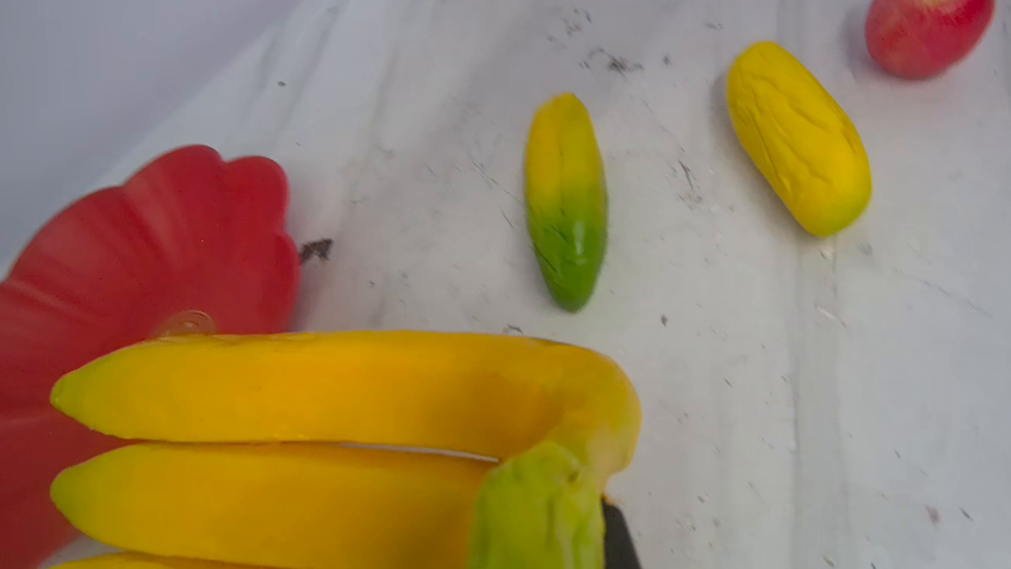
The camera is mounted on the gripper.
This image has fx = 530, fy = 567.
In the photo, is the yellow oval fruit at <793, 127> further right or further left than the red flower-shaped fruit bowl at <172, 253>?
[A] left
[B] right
[B]
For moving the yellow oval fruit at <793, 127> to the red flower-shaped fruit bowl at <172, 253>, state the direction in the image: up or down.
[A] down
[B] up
[A]
